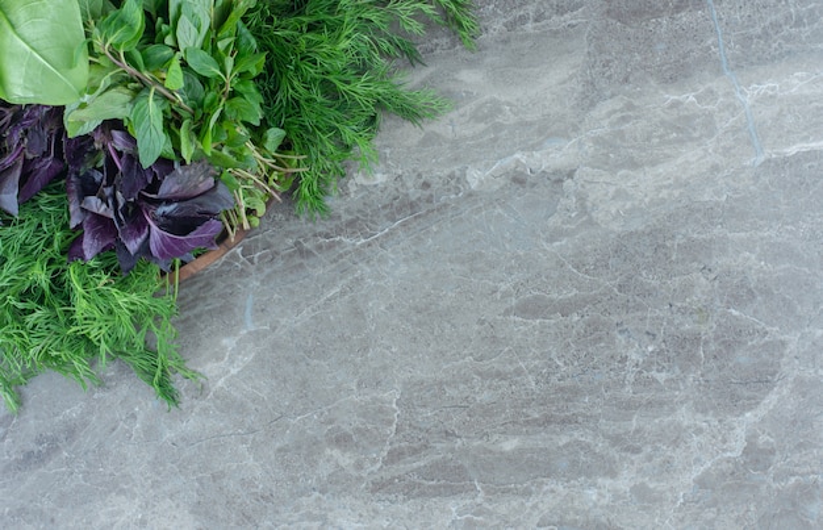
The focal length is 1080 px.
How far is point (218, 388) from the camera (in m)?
0.77
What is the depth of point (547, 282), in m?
0.77
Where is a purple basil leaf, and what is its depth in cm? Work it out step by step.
Position in the image: (192, 211)
Endpoints: (157, 224), (230, 196)
Size in pixels = sqrt((230 - 157)**2 + (224 - 196)**2) = 78 px
Actual size ~ 4.9 cm
Distance from the camera = focal length * actual size / size in pixels = 1080 * 4.9 / 78 = 67.8 cm
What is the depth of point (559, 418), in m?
0.77
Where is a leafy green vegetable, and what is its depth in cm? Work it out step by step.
Position in the image: (149, 125)
Endpoints: (147, 88), (150, 165)
Size in pixels = sqrt((150 - 147)**2 + (165 - 88)**2) = 77 px
Actual size ~ 4.4 cm
Distance from the camera = focal length * actual size / size in pixels = 1080 * 4.4 / 77 = 61.7 cm
